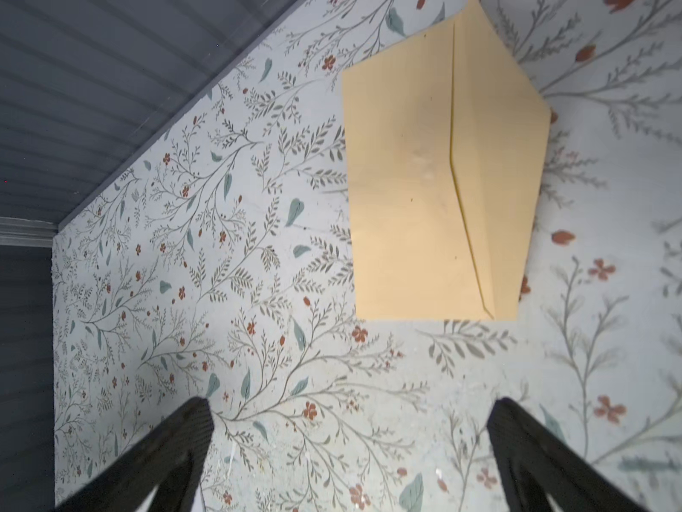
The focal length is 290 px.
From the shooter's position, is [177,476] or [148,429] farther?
[148,429]

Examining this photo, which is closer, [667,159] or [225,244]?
[667,159]

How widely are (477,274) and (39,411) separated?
94.7cm

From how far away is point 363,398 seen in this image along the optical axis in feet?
0.813

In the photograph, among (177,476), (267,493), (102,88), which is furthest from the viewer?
(102,88)

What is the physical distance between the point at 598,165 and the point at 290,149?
25.8 cm

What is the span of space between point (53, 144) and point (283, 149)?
45.5 cm

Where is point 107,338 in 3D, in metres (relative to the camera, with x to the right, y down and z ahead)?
(-0.404, 0.134, 0.517)

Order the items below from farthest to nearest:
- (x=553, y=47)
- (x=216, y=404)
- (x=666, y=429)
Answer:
(x=216, y=404), (x=553, y=47), (x=666, y=429)

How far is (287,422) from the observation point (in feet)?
0.955

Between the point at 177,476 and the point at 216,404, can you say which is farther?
the point at 216,404

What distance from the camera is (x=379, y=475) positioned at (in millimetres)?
238

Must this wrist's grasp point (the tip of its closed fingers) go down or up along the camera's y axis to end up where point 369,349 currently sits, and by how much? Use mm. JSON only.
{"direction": "down", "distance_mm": 26}

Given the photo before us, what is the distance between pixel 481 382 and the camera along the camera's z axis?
0.199 m

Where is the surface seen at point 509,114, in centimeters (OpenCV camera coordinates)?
(10.8, -8.5, 17.7)

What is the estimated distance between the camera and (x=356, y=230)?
0.848 ft

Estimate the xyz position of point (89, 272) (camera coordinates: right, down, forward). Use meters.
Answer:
(-0.485, 0.029, 0.574)

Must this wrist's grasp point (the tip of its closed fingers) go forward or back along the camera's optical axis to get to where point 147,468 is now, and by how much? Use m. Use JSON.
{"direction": "back", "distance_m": 0.026}

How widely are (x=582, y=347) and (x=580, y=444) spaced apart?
0.054 metres

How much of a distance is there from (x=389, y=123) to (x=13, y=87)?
49.6 cm

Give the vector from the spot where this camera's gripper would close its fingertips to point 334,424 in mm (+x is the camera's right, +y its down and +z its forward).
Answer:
(-8, 93, 167)

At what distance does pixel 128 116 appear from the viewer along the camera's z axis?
46.4 cm

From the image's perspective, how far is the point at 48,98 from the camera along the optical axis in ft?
1.336

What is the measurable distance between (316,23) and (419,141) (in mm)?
177

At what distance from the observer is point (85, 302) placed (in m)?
0.579

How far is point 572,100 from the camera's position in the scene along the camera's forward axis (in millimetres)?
177

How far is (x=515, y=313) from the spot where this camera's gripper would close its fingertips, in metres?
0.148
